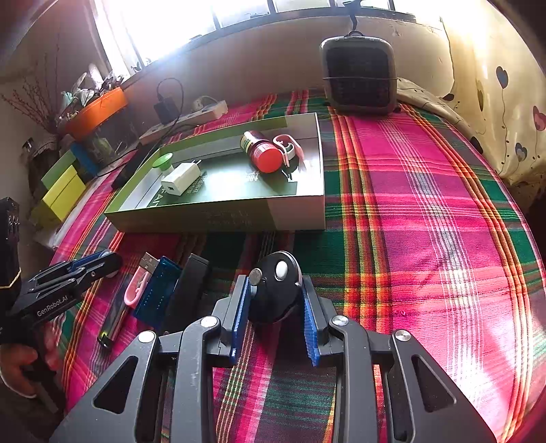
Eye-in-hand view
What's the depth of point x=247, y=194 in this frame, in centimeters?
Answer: I'd say 20.0 cm.
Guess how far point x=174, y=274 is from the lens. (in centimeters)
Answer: Roughly 14.2 cm from the viewpoint.
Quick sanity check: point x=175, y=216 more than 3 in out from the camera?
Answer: Yes
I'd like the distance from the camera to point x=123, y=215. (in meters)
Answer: Approximately 0.184 m.
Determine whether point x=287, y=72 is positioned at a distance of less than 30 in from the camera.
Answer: Yes
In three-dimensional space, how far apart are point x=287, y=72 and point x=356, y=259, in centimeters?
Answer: ~47.5 cm
